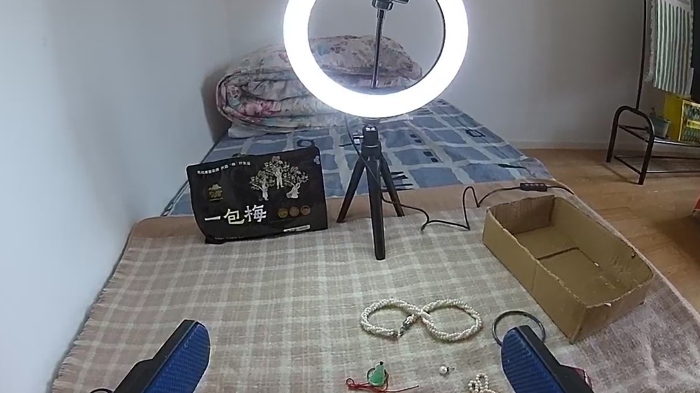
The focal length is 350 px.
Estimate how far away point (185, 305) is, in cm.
46.8
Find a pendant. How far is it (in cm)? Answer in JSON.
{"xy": [379, 376], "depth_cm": 35.9}
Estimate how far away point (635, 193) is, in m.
1.376
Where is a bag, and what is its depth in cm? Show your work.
Location: (257, 202)
Opposite edges: (251, 154), (263, 237)
Span in the image = √((263 - 251)² + (237 - 154)²) = 84 px
True span ≈ 14.7 cm
Depth = focal length × true span / span in the image = 350 × 14.7 / 84 = 61.2 cm
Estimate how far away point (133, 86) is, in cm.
64.3
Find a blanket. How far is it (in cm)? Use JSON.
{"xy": [248, 299], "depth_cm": 48.1}
